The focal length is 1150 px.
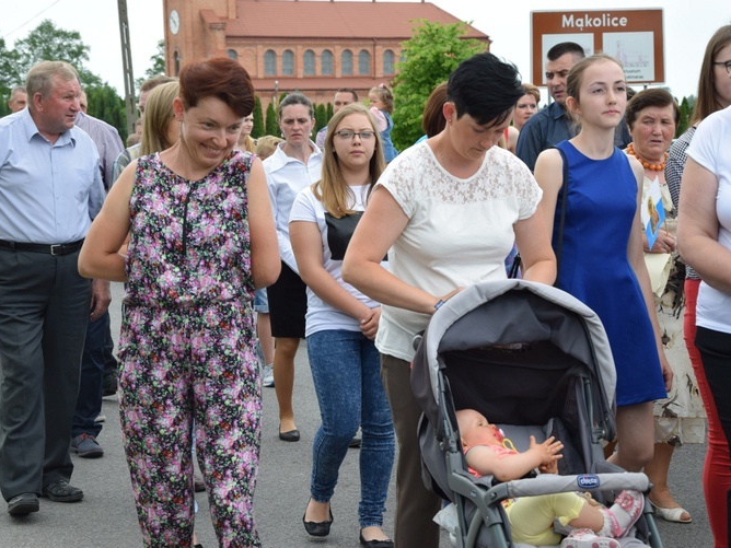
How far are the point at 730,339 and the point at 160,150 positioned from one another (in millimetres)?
3045

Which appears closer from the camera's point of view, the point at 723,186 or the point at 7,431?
the point at 723,186

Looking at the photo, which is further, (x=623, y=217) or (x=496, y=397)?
(x=623, y=217)

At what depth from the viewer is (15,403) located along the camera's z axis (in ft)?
21.7

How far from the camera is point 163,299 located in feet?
14.3

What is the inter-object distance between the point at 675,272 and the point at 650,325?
1420 mm

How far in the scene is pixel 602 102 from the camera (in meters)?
5.21

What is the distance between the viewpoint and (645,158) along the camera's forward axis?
671cm

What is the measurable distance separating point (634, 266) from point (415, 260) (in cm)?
140

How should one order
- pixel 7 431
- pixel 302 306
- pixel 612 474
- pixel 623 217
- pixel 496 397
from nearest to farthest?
pixel 612 474
pixel 496 397
pixel 623 217
pixel 7 431
pixel 302 306

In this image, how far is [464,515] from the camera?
3.81 m

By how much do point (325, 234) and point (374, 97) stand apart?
343 inches

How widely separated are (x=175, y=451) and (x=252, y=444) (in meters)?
0.30

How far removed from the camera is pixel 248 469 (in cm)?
437

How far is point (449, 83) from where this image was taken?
14.3ft

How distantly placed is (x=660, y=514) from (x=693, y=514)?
200 millimetres

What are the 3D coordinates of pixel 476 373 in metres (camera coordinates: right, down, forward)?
(0.41, 0.37, 4.26)

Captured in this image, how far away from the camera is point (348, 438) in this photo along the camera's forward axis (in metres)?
5.83

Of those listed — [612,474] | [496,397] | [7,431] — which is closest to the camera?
[612,474]

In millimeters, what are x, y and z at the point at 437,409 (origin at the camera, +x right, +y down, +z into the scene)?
(246, 465, 3938)

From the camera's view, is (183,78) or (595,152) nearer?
(183,78)

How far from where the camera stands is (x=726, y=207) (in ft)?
14.1

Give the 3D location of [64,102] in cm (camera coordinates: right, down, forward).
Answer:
(-175, -100, 667)
